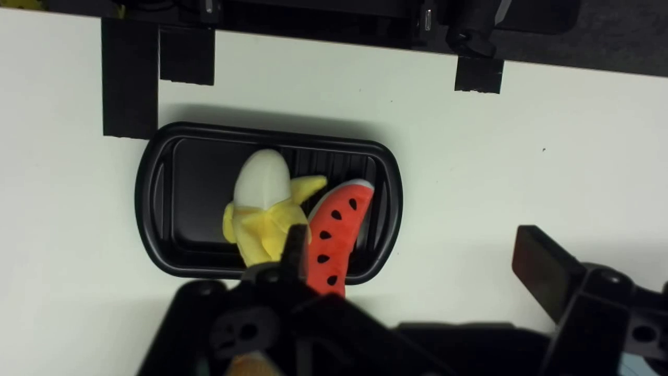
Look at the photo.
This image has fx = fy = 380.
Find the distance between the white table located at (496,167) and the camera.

Approx. 16.5 inches.

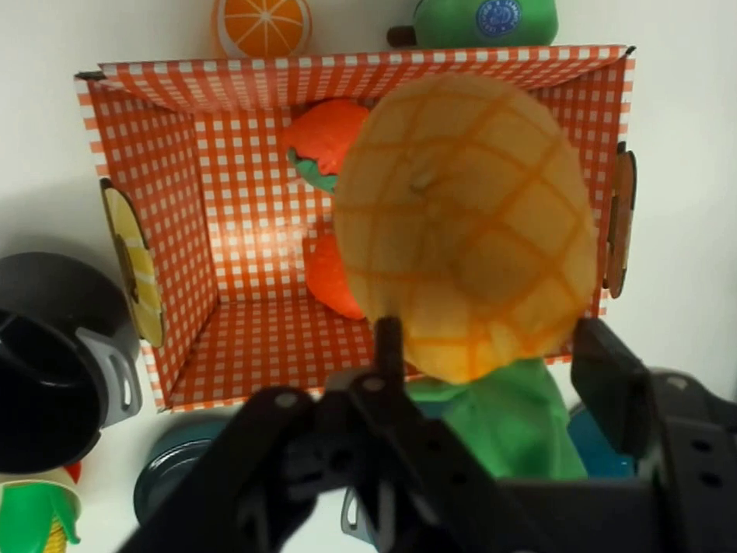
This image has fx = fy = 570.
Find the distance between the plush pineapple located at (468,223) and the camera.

Approx. 6.1 inches.

